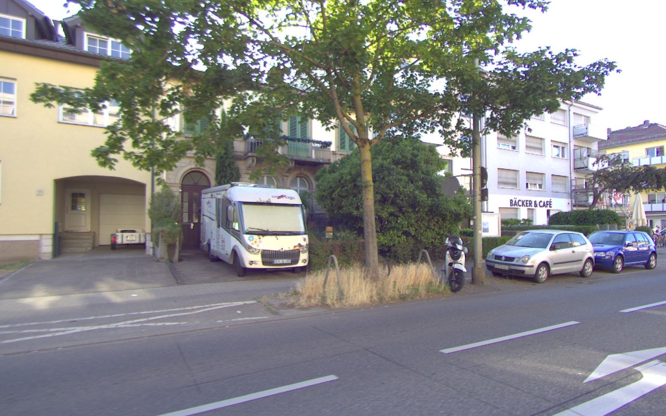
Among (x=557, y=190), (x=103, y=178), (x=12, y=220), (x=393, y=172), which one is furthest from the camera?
(x=557, y=190)

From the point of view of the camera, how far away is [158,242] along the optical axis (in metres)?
13.8

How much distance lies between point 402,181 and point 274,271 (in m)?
5.59

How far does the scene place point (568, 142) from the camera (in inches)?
1265

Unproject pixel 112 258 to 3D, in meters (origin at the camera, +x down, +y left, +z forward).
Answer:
(1.73, 7.75, 13.30)

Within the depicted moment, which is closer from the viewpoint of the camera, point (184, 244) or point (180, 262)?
point (180, 262)

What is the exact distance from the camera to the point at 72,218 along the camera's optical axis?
19.4 m

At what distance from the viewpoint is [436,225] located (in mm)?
14153

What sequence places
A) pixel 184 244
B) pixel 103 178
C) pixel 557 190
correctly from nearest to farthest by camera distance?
pixel 184 244, pixel 103 178, pixel 557 190

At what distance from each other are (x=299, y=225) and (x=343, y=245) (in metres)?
1.62

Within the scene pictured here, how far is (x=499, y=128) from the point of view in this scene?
31.6 feet

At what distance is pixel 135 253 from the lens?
1479 centimetres

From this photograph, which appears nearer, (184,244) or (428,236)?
(428,236)

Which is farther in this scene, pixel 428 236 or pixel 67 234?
pixel 67 234

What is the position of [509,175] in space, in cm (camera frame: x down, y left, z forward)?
(-245, -1372, 2830)

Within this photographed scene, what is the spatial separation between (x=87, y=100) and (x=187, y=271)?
5729 millimetres

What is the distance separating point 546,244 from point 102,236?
2098cm

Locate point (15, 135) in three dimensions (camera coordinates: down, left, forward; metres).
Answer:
(-2.57, 11.68, 14.11)

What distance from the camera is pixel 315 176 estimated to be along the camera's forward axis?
1654cm

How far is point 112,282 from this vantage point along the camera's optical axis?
9456mm

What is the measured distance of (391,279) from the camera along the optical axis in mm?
7941

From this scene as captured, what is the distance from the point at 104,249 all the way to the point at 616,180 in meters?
29.8

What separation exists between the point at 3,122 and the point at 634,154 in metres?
60.8
